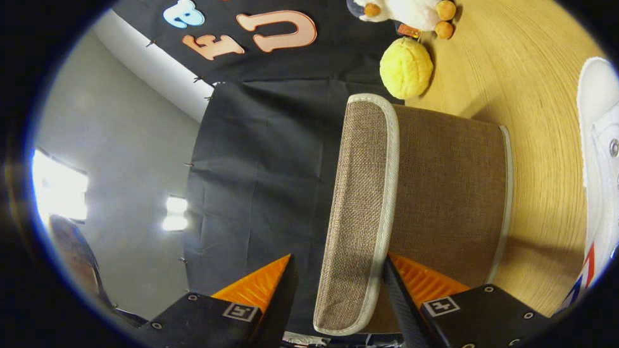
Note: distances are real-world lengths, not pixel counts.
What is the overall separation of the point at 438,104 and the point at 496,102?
0.679ft

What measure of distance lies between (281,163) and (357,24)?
0.841 meters

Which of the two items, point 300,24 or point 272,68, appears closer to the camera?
point 300,24

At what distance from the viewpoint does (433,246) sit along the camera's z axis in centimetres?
13.0

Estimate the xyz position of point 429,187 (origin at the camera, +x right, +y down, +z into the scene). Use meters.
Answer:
(0.089, 0.012, 0.137)

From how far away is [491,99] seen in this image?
0.158 m

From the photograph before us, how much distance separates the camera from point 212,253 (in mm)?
1127

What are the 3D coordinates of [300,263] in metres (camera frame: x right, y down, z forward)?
(-0.060, 0.529, 0.983)

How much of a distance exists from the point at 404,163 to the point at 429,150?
2.5cm

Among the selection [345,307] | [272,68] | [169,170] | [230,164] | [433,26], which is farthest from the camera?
[169,170]

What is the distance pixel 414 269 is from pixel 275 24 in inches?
36.71

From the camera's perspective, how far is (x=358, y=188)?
125 millimetres

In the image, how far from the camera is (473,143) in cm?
13.6

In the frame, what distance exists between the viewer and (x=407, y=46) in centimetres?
33.3

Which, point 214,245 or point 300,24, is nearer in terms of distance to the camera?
point 300,24

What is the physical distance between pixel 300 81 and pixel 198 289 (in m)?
1.757

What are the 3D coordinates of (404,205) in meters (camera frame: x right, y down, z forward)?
(0.068, 0.027, 0.138)

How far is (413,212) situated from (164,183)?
3084 millimetres

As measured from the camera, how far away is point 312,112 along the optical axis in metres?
1.110

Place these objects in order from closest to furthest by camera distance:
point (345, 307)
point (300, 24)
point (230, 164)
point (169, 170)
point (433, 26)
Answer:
point (345, 307) < point (433, 26) < point (300, 24) < point (230, 164) < point (169, 170)

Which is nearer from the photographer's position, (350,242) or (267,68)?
(350,242)

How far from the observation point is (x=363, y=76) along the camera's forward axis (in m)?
0.901

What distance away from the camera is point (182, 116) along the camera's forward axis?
2.607 metres
